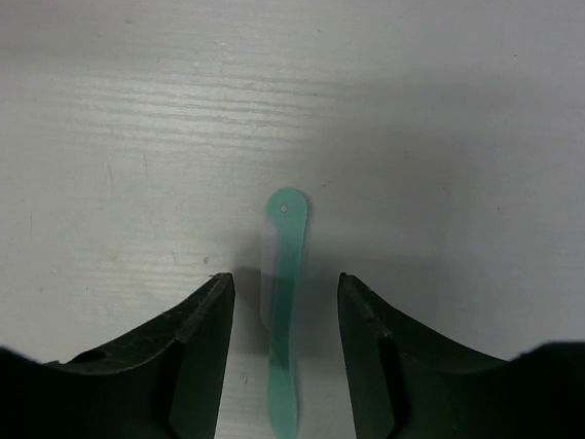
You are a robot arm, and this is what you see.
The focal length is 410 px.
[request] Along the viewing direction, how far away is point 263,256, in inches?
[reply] 6.1 inches
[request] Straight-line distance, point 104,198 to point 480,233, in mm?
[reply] 142 millimetres
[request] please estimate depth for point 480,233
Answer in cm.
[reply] 14.9 centimetres
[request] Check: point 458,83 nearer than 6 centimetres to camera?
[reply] no
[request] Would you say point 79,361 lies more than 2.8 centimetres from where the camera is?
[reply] yes
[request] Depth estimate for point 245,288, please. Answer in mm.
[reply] 156 millimetres
